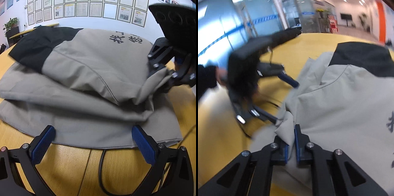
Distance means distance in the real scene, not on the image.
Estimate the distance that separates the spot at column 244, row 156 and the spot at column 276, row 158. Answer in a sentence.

My estimate is 2.7 centimetres.

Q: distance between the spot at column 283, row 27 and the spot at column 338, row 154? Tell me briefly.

257.1 centimetres or so.

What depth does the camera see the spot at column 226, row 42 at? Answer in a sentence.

That's 101.8 centimetres.

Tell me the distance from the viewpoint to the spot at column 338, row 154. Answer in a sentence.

I'd say 6.3 centimetres.

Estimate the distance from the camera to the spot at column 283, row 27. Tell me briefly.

Close to 183.2 centimetres.

